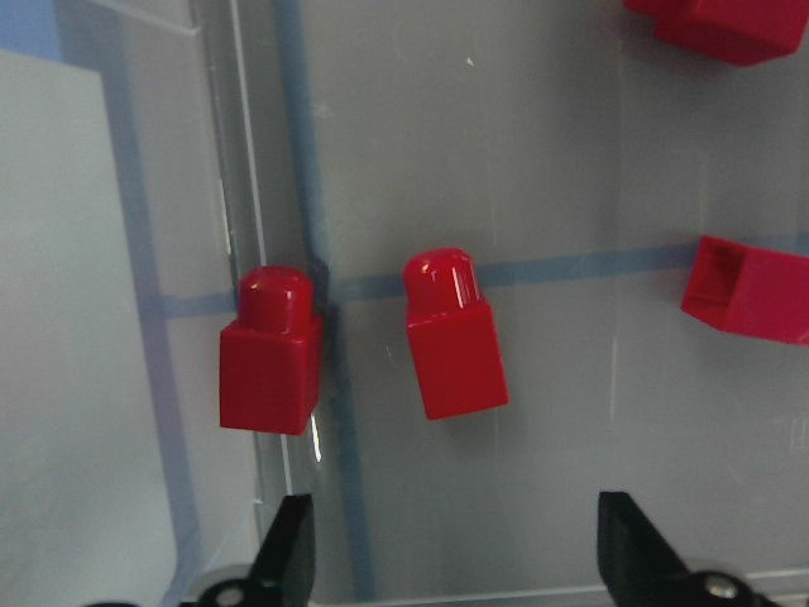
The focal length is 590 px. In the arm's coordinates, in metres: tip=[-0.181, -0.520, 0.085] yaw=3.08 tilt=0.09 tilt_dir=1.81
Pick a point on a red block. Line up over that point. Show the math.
Red block: pixel (455, 339)
Spot straight below the gripper: (432, 398)
Gap right in the image ≈ 0.006 m
Gap up in the image ≈ 0.035 m
Image right, in the arm's axes = (cos(yaw), sin(yaw)) = (cos(3.08), sin(3.08)) = (-0.998, 0.062)
Image up, in the arm's axes = (-sin(yaw), cos(yaw)) = (-0.062, -0.998)
Move = gap right × image right + gap up × image up = 0.006 × (-0.998, 0.062) + 0.035 × (-0.062, -0.998) = (-0.008, -0.035) m
New position = tip + move = (-0.181, -0.520) + (-0.008, -0.035) = (-0.189, -0.555) m
Length of the move = √((-0.008)² + (-0.035)²) = 0.036 m
Lined up before moving (within 0.02 m)? 0.036 ≥ 0.02, so no
